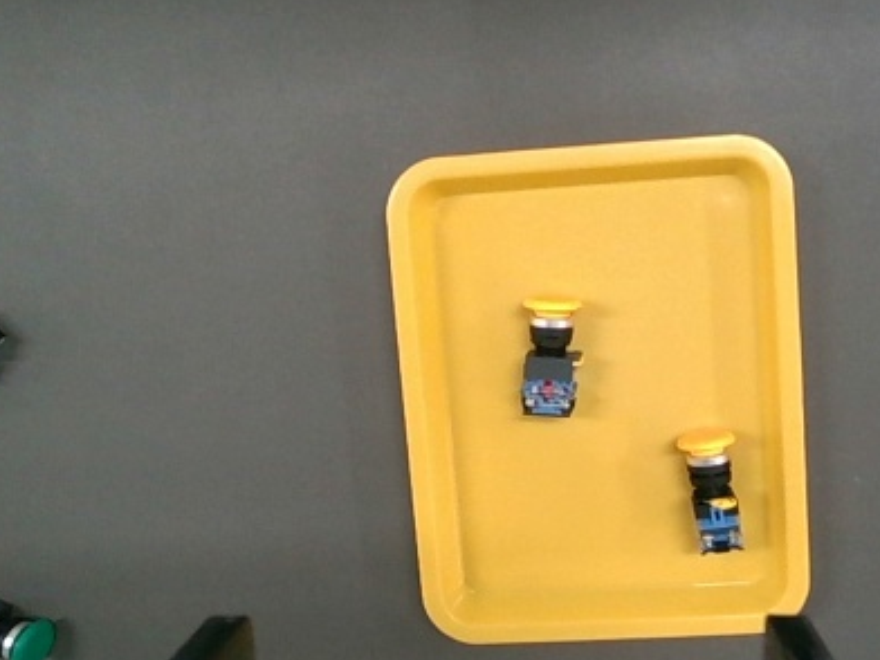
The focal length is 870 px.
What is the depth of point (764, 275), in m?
0.58
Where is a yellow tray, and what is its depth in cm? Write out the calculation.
Pixel: (551, 521)
Edges: (585, 146), (620, 636)
Apparent size = √((620 − 585)² + (636 − 146)²) = 491 px
Actual size ≈ 33.5 cm
Distance from the camera = focal length × actual size / apparent size = 870 × 33.5 / 491 = 59.4 cm
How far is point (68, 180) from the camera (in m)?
0.63
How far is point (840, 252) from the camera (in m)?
0.59
